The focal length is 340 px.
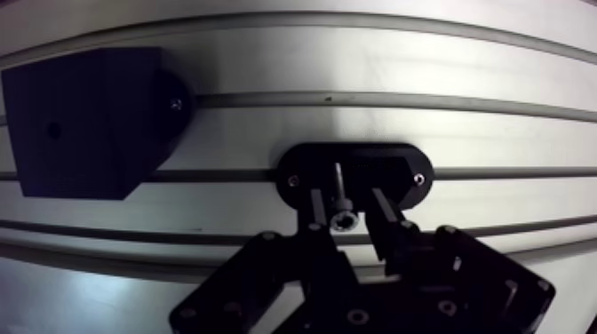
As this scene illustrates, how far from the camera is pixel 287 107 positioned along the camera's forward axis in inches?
8.22

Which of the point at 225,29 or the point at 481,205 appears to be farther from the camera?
the point at 481,205

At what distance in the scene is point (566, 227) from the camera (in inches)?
9.32

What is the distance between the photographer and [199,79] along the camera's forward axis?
20.3 cm

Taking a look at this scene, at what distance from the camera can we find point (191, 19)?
19.4cm

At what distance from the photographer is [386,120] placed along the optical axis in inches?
8.26

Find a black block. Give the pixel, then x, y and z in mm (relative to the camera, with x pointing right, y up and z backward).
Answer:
(83, 120), at (-96, 24, -141)

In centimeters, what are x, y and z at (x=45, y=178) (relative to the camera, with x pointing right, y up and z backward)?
(-13.0, -0.4, -15.2)

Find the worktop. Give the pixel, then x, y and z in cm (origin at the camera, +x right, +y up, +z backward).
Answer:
[401, 70], at (7.2, 6.2, -19.8)

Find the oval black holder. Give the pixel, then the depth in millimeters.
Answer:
(392, 164), 209 millimeters

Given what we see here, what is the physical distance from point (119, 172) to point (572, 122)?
0.32 meters

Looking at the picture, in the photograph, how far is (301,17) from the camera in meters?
0.19

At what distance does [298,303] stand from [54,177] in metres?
0.19

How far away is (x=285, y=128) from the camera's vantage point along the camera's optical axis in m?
0.21

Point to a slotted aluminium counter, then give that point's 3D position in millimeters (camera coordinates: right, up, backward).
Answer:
(355,63), at (43, 65, -198)

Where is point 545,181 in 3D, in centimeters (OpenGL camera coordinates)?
(21.4, -0.9, -22.1)

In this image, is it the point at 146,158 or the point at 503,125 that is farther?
the point at 503,125

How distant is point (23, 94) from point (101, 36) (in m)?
0.08

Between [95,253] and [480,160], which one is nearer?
[480,160]

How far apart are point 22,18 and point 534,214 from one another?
0.44m

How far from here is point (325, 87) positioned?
0.666ft
